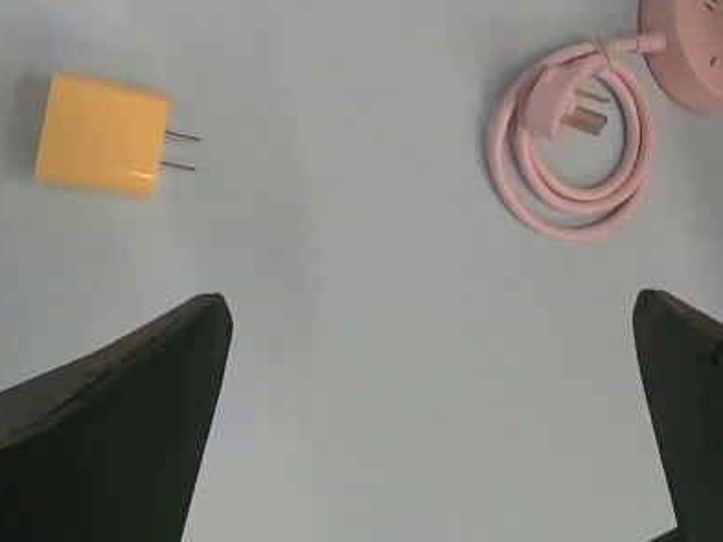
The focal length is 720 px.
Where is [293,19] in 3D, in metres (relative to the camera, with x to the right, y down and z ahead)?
(-0.031, -0.115, 0.324)

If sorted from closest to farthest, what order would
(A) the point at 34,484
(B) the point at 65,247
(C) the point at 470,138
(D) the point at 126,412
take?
(A) the point at 34,484
(D) the point at 126,412
(B) the point at 65,247
(C) the point at 470,138

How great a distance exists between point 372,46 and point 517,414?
0.649 feet

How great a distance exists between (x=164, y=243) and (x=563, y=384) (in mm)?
214

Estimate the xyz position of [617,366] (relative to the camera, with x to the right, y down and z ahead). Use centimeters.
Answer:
(14.2, 5.3, 39.1)

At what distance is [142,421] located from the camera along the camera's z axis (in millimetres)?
112

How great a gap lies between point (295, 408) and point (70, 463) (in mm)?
238

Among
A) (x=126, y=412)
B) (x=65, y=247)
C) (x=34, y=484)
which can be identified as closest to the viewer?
(x=34, y=484)

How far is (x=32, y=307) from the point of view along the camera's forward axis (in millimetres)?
290

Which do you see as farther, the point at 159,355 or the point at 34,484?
the point at 159,355

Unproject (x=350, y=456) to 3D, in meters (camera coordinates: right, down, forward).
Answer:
(-0.004, 0.084, 0.336)

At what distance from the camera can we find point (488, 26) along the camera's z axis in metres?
0.361

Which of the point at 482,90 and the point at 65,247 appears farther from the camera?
the point at 482,90

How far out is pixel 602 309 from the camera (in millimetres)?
387

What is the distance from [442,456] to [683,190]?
21.3 centimetres

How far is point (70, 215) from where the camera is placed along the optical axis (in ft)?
0.967

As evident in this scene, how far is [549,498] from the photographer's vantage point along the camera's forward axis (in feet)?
1.232

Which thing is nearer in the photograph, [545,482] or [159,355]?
[159,355]

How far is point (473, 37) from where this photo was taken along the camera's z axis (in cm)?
35.7

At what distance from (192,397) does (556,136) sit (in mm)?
265

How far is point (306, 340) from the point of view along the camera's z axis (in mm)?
329

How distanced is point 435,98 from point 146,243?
151 mm

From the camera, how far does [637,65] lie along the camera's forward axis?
1.304 ft
